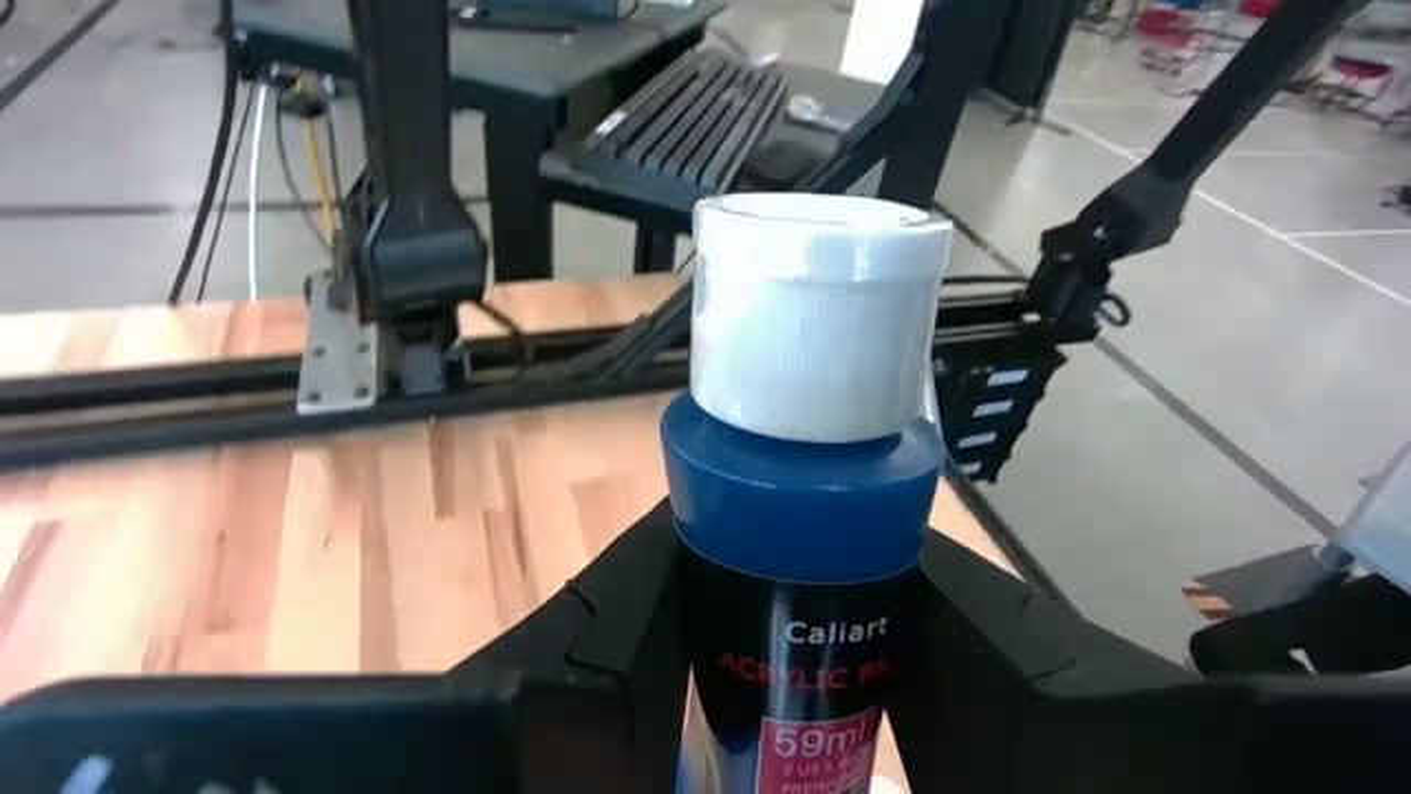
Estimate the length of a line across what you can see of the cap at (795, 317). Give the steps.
True span ≈ 2.5 cm
Endpoints: (694, 314), (934, 322)
Apparent span = √((934 − 694)² + (322 − 314)²) = 240 px
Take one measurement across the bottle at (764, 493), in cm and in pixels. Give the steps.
True span ≈ 2.8 cm
Endpoints: (671, 491), (931, 499)
Apparent span = √((931 − 671)² + (499 − 491)²) = 260 px
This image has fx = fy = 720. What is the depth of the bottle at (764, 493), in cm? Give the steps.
Depth = focal length × true span ÷ apparent span = 720 × 2.8 ÷ 260 = 7.8 cm
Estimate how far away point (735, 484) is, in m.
0.072
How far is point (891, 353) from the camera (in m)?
0.070
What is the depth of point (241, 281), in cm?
208.1
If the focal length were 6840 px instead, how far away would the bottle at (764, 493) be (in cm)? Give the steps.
Depth = focal length × true span ÷ apparent span = 6840 × 2.8 ÷ 260 = 73.7 cm
